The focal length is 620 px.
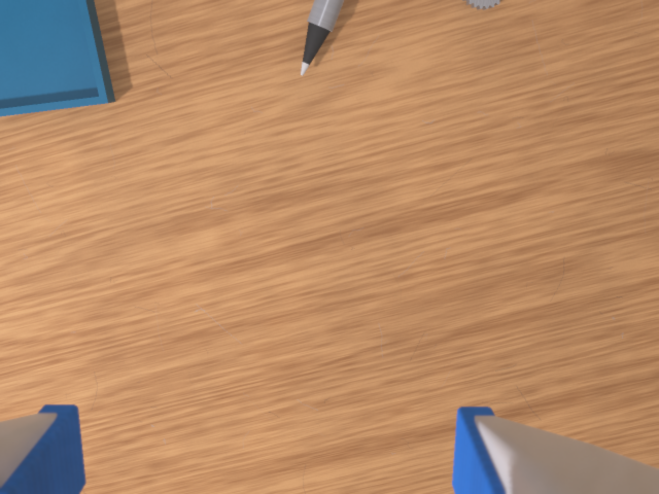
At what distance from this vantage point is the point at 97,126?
1.119 ft

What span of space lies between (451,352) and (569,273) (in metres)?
0.083

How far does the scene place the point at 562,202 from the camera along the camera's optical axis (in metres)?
0.349

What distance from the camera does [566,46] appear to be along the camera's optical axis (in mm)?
325

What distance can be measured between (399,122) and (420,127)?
12mm

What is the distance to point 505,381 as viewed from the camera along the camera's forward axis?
1.251 feet

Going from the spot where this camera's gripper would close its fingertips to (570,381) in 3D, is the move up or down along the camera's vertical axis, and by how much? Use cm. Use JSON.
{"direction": "down", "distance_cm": 4.4}

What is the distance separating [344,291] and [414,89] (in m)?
0.121

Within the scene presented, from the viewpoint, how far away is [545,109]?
1.096 feet

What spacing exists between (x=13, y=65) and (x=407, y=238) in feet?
0.758

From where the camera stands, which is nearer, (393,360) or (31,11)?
(31,11)

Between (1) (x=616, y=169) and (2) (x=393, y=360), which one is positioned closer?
(1) (x=616, y=169)

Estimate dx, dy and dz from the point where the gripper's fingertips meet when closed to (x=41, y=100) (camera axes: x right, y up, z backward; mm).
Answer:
(-143, 116, -216)

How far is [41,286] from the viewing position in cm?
36.9

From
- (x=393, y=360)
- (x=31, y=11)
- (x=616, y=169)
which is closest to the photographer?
(x=31, y=11)

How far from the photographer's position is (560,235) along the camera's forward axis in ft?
1.162

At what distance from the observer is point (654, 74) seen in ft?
1.076

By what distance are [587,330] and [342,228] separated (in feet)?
0.520

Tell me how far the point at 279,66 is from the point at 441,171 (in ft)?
0.342

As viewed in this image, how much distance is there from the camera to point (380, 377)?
382 millimetres

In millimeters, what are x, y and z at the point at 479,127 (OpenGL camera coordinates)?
(81, 65, -337)

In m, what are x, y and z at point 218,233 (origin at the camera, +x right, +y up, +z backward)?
(-0.063, 0.008, -0.357)

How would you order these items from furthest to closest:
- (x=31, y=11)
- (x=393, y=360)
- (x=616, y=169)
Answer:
(x=393, y=360), (x=616, y=169), (x=31, y=11)

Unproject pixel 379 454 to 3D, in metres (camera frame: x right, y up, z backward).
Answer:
(0.032, -0.132, -0.398)

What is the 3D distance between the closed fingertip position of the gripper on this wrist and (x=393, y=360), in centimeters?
26.7

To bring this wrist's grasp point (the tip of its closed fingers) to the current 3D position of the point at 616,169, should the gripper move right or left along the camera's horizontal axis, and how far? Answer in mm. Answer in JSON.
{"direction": "right", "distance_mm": 169}
